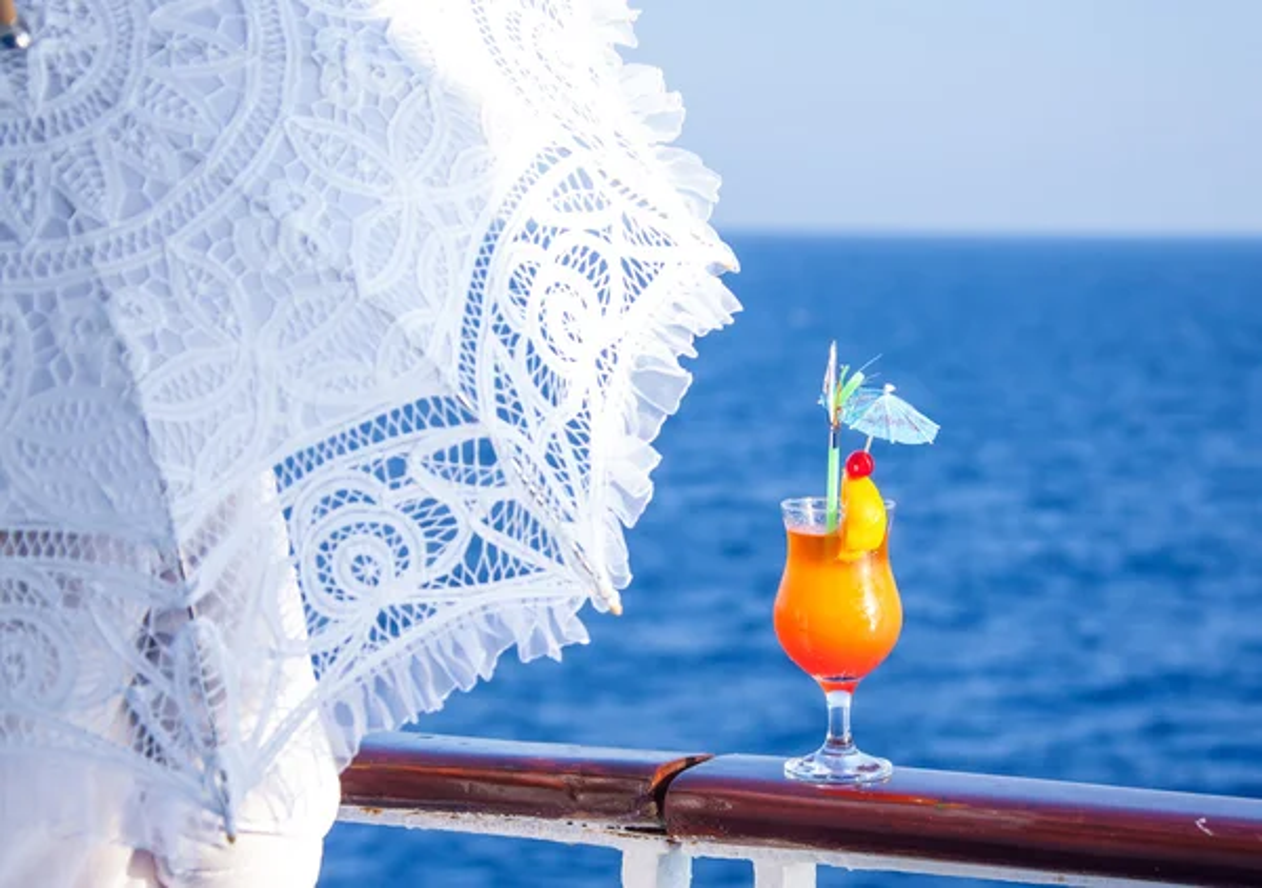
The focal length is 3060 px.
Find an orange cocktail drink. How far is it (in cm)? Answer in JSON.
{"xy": [838, 617], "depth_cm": 208.7}
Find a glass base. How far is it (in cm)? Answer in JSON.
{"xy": [838, 767], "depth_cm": 200.2}
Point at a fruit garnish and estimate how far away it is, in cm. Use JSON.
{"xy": [863, 516], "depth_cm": 208.4}
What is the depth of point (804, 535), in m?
2.122
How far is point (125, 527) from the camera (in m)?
1.623
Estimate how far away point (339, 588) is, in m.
1.648
